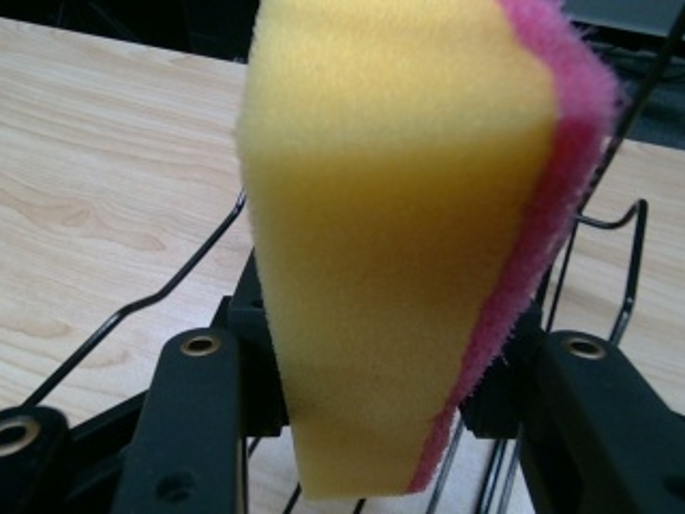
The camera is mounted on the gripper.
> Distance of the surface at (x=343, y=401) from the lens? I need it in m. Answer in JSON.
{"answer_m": 0.066}
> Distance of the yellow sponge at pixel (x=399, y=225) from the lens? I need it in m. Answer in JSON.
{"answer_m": 0.040}
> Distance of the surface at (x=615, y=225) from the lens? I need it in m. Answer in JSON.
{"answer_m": 0.193}
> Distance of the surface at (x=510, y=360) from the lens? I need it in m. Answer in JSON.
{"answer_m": 0.080}
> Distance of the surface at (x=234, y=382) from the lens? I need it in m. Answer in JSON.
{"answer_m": 0.064}
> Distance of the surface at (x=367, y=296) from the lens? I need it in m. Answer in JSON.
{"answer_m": 0.048}
